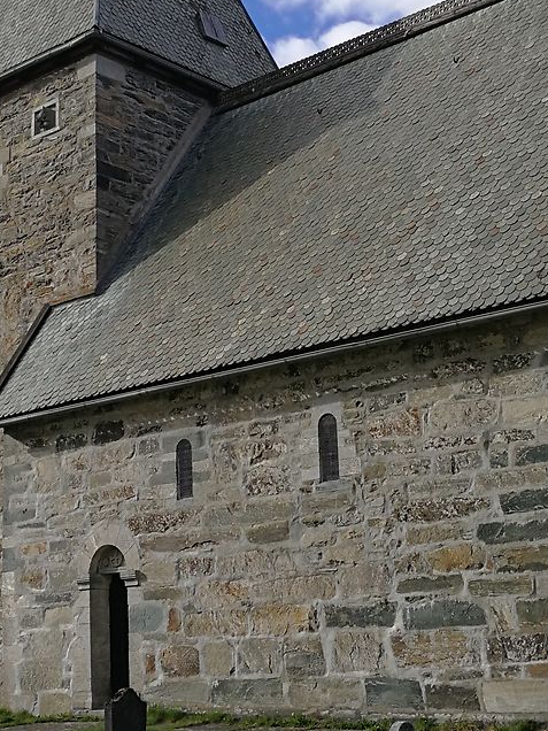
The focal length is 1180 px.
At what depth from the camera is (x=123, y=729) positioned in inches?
417

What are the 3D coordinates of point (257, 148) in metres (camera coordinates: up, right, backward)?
(3.56, -0.27, -19.31)

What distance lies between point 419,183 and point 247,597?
570cm

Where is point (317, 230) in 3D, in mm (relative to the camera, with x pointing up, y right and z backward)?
(1832, 590, -15938)

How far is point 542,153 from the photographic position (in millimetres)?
13903

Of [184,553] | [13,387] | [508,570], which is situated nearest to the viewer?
[508,570]

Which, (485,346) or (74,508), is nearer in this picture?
(485,346)

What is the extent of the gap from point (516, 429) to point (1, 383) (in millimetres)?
9189

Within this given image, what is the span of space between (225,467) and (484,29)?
7.83 m

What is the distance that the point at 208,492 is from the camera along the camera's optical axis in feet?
49.1

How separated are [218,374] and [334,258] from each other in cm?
214

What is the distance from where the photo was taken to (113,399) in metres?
15.9

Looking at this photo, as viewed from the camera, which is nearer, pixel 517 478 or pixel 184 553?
pixel 517 478

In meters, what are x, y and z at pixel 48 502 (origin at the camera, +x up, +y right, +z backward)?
(-1.98, -3.26, -17.07)

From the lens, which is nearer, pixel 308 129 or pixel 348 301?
pixel 348 301

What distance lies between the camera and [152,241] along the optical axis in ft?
62.7

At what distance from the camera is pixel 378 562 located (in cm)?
1310

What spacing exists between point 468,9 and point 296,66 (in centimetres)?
347

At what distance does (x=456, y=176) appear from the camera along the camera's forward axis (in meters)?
14.8

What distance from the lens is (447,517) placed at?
12592mm

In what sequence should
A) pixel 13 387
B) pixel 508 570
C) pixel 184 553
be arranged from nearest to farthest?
pixel 508 570 < pixel 184 553 < pixel 13 387

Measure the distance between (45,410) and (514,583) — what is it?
7.60 m

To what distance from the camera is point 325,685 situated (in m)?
13.4
